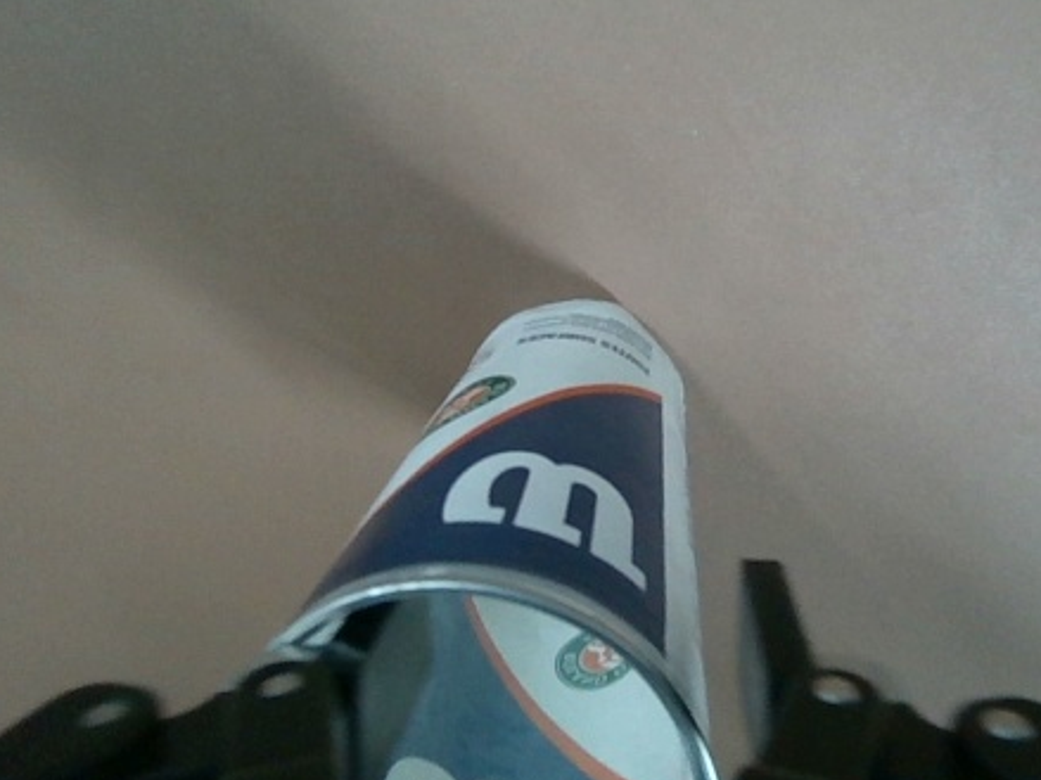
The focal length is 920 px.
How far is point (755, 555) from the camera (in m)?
0.353
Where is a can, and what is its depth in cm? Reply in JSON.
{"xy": [529, 698], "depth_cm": 17.2}
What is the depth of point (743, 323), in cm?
33.1
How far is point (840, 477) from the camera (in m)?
0.346
